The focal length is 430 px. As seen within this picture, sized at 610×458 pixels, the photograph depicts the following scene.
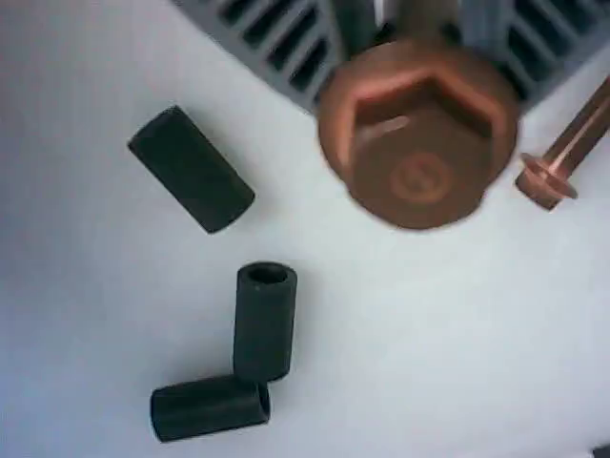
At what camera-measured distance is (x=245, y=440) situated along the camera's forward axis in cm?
22.5

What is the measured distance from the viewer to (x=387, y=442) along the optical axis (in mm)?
228

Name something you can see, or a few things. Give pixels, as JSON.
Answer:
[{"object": "copper bolt", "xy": [416, 143]}]
